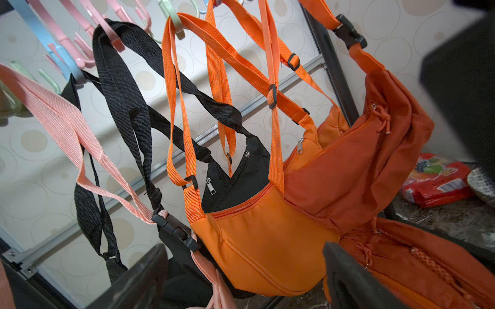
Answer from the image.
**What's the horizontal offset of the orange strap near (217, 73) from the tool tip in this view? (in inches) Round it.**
left by 2

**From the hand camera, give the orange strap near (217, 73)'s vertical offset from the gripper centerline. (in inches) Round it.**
up by 3

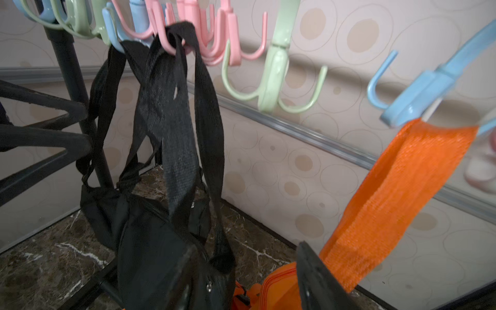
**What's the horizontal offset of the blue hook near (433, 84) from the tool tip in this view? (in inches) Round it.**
right by 4

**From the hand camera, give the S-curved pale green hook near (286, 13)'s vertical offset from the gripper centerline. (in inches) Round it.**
up by 5

